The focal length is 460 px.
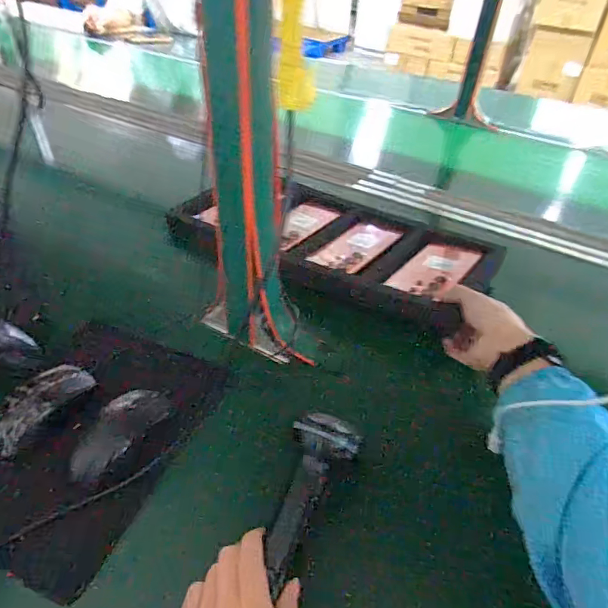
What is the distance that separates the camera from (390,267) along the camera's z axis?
2.074 ft

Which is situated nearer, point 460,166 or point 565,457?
point 565,457

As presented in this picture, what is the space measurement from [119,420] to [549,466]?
385 millimetres

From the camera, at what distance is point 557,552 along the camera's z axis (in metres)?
0.321

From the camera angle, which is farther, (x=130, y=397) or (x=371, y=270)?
(x=371, y=270)

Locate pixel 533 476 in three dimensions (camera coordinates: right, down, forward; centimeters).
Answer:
(17.7, 13.3, 35.3)

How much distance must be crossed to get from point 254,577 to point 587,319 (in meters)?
0.832

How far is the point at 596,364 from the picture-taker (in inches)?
34.45

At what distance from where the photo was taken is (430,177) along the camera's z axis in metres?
1.300

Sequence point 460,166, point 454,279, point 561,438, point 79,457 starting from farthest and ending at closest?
1. point 460,166
2. point 454,279
3. point 79,457
4. point 561,438

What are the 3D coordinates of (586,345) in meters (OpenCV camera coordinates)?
(0.553, 0.081, 0.898)

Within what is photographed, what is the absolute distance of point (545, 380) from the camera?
388 millimetres

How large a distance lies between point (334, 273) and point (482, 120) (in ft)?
2.518

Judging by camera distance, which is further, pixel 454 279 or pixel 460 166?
pixel 460 166

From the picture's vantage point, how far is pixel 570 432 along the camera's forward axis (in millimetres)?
345

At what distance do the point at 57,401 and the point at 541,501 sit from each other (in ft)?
1.447

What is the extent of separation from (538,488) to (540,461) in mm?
19

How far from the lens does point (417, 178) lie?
1.336m

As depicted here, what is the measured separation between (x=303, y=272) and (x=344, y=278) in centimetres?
5.7

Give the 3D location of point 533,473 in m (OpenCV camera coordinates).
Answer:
(0.177, 0.131, 0.354)

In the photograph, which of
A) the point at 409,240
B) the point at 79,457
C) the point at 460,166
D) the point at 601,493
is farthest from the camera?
the point at 460,166

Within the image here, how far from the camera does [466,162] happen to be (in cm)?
123.3

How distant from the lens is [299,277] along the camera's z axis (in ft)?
2.057
